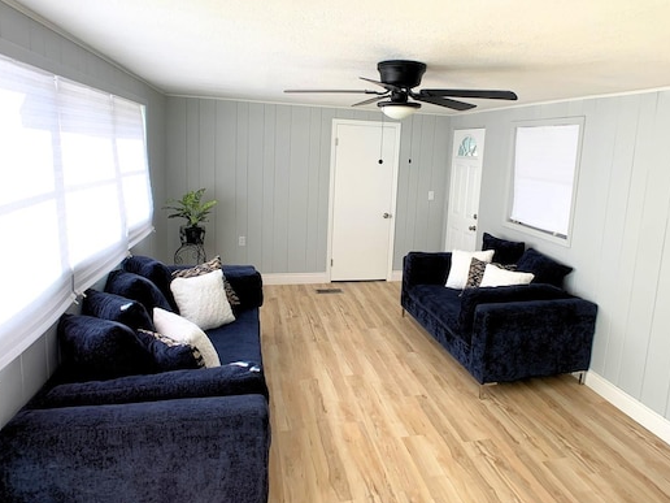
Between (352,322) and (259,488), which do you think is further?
(352,322)

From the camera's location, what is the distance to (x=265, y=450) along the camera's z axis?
2.02 metres

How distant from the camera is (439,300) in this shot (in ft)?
13.5

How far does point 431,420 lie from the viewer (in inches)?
123

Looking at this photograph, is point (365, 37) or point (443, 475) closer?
point (365, 37)

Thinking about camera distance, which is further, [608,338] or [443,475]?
[608,338]

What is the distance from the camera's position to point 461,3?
1.61 meters

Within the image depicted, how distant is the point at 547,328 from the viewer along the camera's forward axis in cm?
338

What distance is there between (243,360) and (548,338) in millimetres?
2167

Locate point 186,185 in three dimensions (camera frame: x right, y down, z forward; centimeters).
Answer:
(-169, -76, 548)

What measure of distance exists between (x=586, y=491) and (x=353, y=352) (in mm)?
2037

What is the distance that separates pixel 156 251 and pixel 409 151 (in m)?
3.19

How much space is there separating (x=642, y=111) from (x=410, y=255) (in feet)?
7.52

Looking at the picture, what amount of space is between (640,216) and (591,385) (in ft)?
4.47

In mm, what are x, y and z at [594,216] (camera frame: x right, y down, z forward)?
(2013, -273, 3540)

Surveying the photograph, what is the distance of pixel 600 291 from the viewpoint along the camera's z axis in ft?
11.4

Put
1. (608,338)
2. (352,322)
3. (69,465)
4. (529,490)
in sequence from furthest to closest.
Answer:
1. (352,322)
2. (608,338)
3. (529,490)
4. (69,465)

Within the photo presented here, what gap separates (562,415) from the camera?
3218mm

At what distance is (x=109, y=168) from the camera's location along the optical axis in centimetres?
314

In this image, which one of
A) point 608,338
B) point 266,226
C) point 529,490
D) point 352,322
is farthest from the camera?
point 266,226

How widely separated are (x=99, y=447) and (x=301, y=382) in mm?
1811

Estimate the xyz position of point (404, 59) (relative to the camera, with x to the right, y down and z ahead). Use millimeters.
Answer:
(389, -1073, 2567)

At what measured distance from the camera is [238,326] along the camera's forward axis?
343cm
